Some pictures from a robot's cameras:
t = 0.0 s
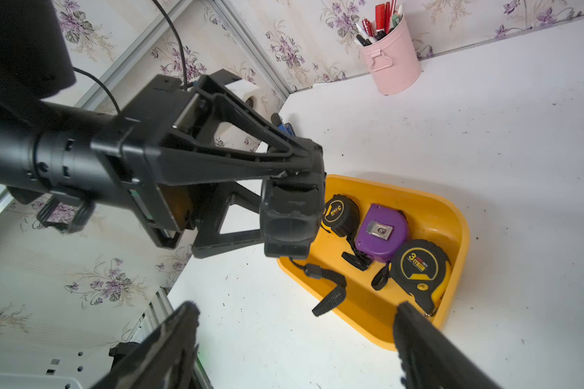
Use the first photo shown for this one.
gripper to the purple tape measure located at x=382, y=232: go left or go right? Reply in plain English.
Should be right.
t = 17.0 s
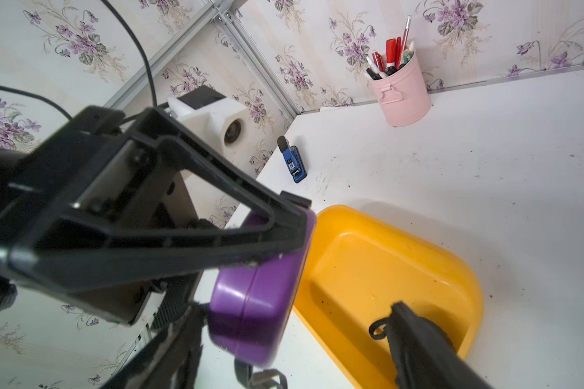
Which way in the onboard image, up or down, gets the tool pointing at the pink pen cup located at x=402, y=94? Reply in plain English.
It has to go up to point at the pink pen cup located at x=402, y=94.
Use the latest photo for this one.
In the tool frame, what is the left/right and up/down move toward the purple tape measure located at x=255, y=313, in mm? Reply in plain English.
Needs 14 mm to the left and 6 mm up to point at the purple tape measure located at x=255, y=313.
